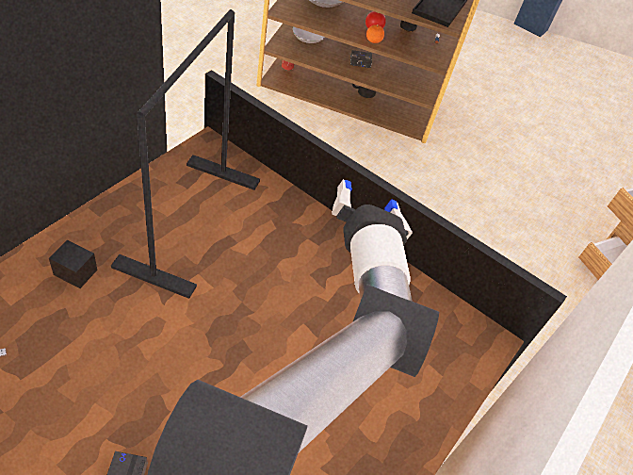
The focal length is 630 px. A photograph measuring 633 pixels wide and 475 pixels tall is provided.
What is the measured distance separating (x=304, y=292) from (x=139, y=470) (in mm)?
434

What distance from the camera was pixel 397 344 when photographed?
61.2cm

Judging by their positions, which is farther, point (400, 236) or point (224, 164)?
point (224, 164)

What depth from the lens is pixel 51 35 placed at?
1148 millimetres

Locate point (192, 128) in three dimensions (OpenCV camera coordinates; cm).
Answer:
(-47.9, -42.0, 240.2)

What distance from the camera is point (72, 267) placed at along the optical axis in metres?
1.079

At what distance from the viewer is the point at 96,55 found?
126.5cm

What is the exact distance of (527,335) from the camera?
1174 mm

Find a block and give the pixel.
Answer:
[73, 264]

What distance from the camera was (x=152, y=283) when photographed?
1.136m

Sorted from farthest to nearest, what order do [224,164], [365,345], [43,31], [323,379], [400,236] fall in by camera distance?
[224,164], [43,31], [400,236], [365,345], [323,379]

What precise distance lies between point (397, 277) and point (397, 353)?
11.0 cm

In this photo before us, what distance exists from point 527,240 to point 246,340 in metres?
1.493

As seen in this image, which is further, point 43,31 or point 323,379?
point 43,31

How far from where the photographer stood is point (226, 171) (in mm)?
1339

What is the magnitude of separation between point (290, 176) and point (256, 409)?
3.202 feet

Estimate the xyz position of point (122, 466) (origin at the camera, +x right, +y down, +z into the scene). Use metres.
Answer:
(-0.283, 0.333, 0.903)

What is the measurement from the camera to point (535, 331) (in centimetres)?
115.4
